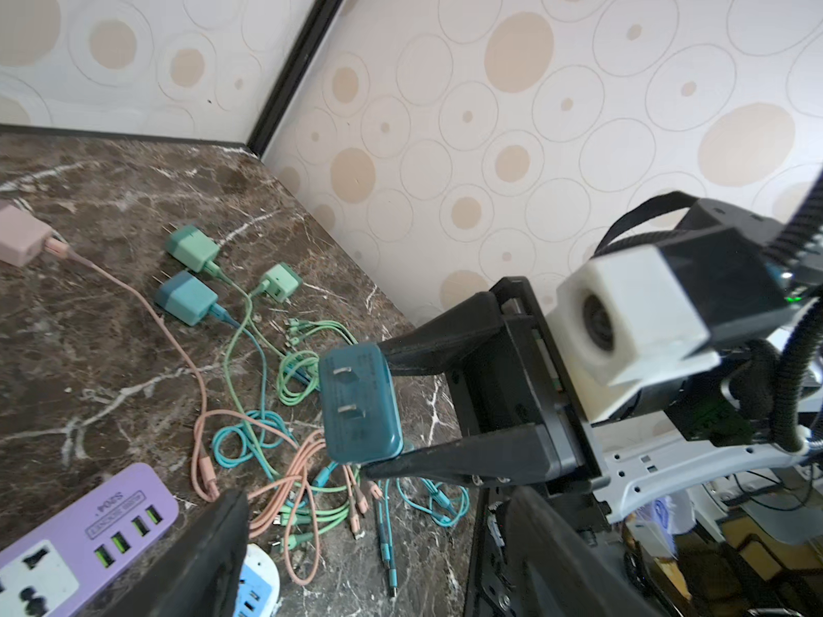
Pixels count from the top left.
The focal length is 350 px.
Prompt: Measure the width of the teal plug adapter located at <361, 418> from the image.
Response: roughly 29 mm

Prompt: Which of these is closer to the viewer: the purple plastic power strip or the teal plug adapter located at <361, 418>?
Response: the teal plug adapter

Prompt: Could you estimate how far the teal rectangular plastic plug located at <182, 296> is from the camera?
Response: roughly 362 mm

